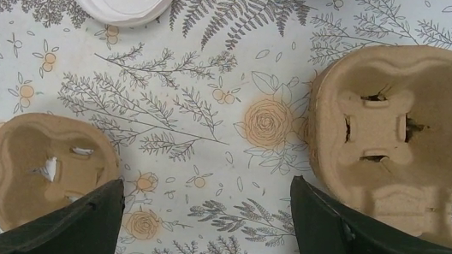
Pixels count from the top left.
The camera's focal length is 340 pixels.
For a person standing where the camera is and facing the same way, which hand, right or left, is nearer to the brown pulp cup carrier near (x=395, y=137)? right
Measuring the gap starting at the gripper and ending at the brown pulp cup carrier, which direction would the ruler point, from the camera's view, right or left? right
